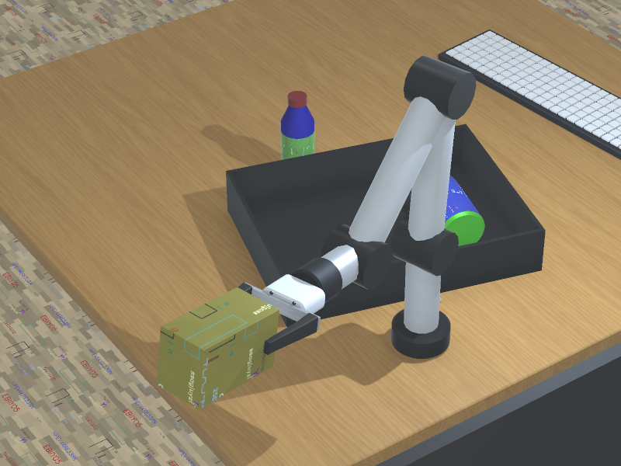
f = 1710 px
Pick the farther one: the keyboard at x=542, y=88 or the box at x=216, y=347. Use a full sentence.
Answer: Depth comparison of the keyboard at x=542, y=88 and the box at x=216, y=347: the farther is the keyboard.
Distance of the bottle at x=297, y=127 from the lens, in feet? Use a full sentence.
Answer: In this image, the depth of the bottle at x=297, y=127 is roughly 8.7 ft.
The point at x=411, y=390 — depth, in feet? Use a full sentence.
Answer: The point at x=411, y=390 has a depth from the camera of 7.7 ft.
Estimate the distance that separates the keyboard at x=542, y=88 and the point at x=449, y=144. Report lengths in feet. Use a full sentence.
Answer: The distance of the keyboard at x=542, y=88 from the point at x=449, y=144 is about 2.5 ft.
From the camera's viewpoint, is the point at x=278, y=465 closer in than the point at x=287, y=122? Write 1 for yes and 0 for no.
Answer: 1
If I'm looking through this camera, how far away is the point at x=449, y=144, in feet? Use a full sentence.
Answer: The picture puts the point at x=449, y=144 at a depth of 7.2 ft.
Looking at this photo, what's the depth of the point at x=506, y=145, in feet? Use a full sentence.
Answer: The point at x=506, y=145 has a depth from the camera of 9.2 ft.
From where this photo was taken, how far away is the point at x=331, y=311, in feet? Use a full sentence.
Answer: The depth at the point at x=331, y=311 is 8.1 ft.
